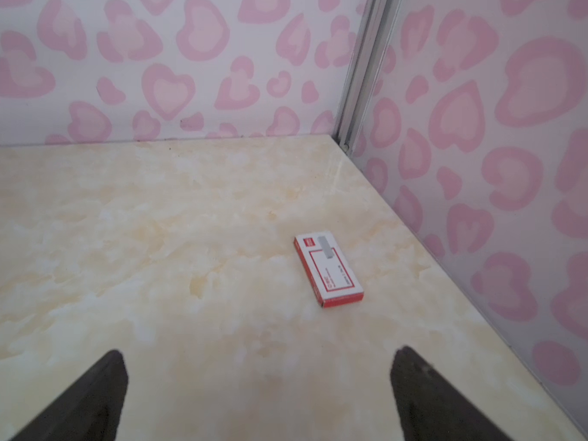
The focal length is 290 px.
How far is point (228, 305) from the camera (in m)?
0.240
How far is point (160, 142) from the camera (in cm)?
41.9
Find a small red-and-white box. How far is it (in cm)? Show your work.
Location: (335, 284)
Edges: (314, 232), (343, 303)
Span in pixels = sqrt((343 - 314)^2 + (303 - 232)^2) = 77 px
Actual span: about 7.0 cm
Depth = focal length * actual span / span in pixels = 290 * 7.0 / 77 = 26.4 cm
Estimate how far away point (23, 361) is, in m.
0.195
